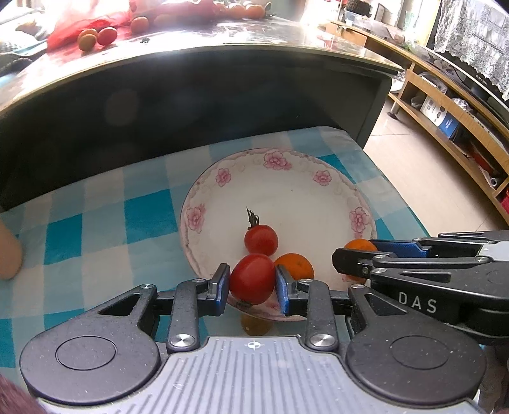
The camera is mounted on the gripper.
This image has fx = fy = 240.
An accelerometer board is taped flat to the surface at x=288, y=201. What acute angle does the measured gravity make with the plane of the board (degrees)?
88
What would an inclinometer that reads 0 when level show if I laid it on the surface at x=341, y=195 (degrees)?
48
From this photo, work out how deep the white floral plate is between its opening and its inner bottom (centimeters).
2.8
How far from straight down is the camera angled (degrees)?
35
